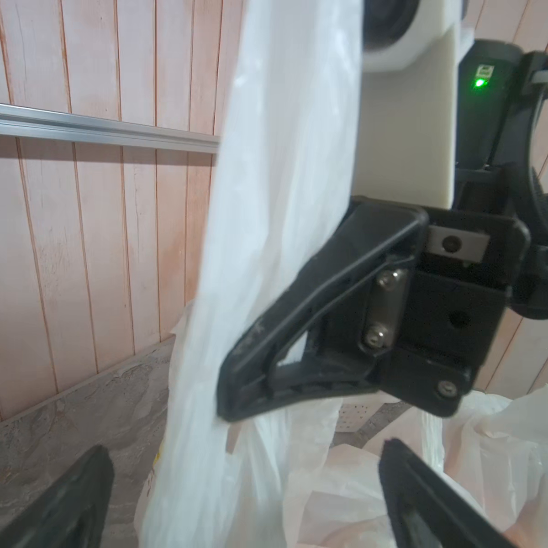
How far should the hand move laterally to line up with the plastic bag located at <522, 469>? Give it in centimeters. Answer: 29.8 cm to the right
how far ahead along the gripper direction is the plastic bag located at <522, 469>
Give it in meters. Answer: 0.147 m
